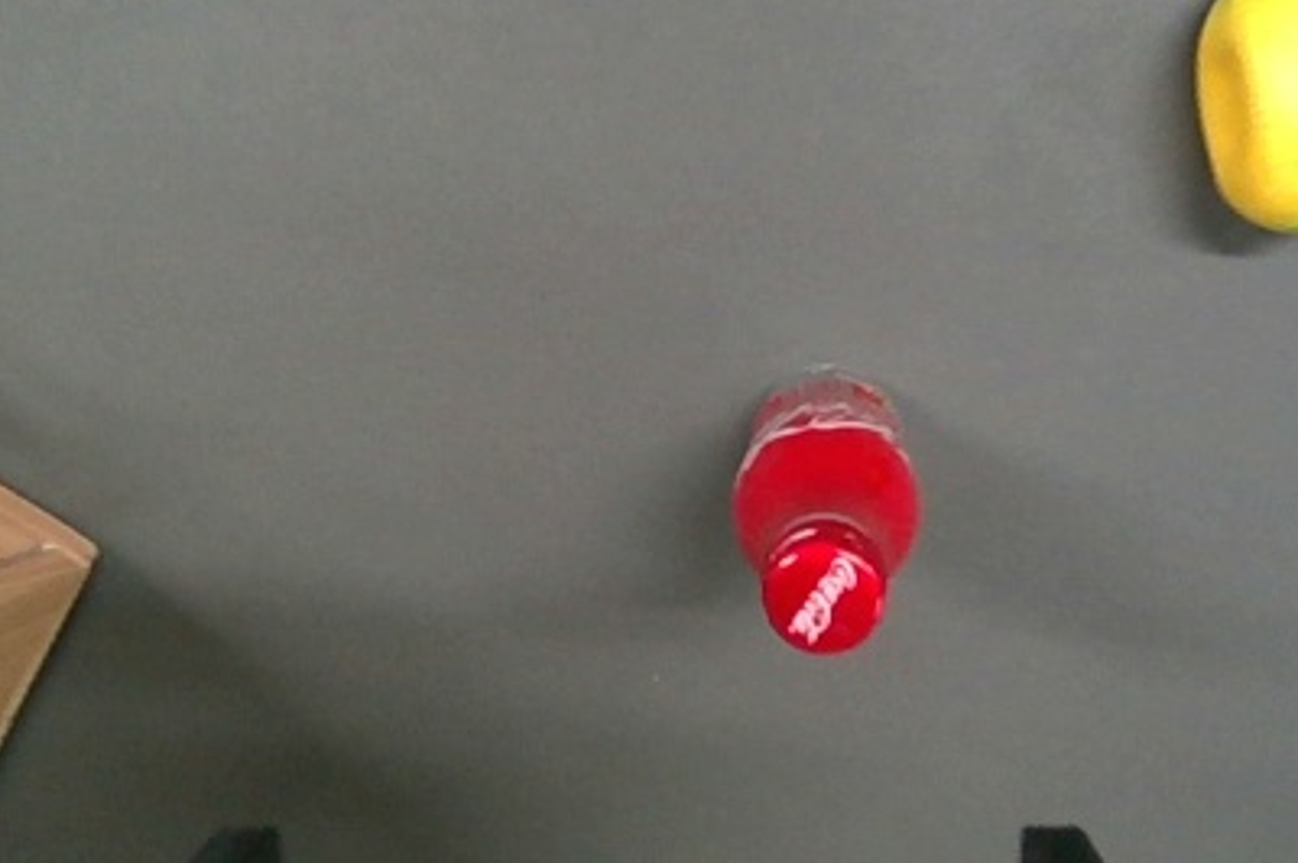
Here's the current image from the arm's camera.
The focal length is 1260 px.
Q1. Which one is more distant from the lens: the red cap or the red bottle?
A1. The more distant is the red bottle.

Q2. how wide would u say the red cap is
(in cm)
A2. Something like 2.6cm.

